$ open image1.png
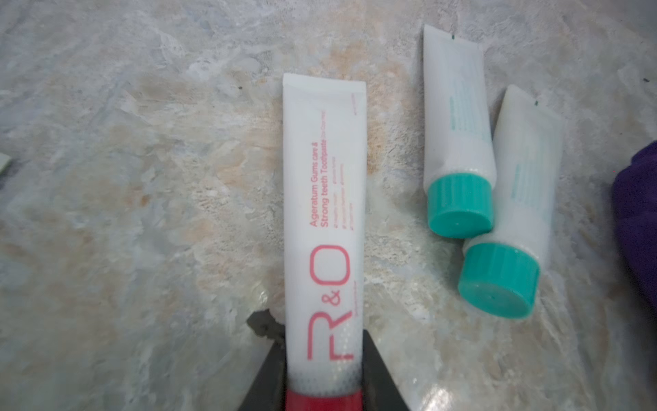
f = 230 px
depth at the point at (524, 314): 9.8 cm
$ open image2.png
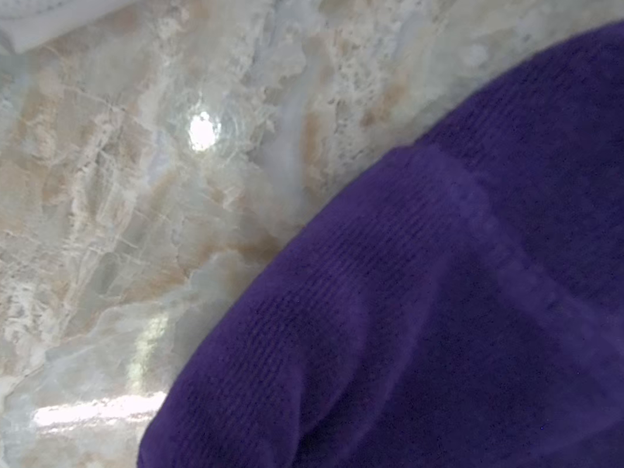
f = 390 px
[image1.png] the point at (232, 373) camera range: 9.0 cm
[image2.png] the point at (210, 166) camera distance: 10.7 cm
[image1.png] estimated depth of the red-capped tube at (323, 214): 8.8 cm
